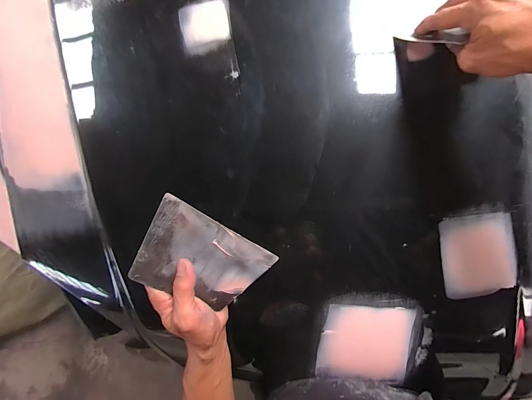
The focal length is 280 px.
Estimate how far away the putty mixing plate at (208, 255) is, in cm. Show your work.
Endpoints: (159, 203), (276, 262)
Physical span ≈ 13.9 cm
Span in the image = √((276 − 159)² + (262 − 203)²) = 131 px
Depth = focal length × physical span ÷ span in the image = 280 × 13.9 ÷ 131 = 29.7 cm
